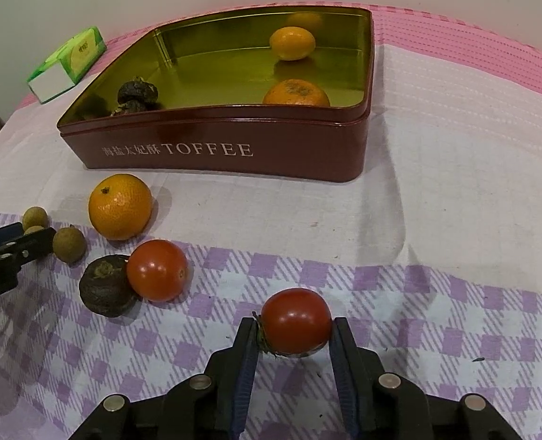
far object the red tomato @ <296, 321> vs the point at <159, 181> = point at <159, 181>
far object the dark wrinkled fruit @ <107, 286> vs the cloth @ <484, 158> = cloth
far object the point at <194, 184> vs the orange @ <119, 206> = point at <194, 184>
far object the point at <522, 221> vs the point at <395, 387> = point at <522, 221>
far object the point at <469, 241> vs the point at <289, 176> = point at <289, 176>
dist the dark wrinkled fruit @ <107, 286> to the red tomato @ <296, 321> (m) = 0.096
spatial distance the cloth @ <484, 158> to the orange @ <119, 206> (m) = 0.233
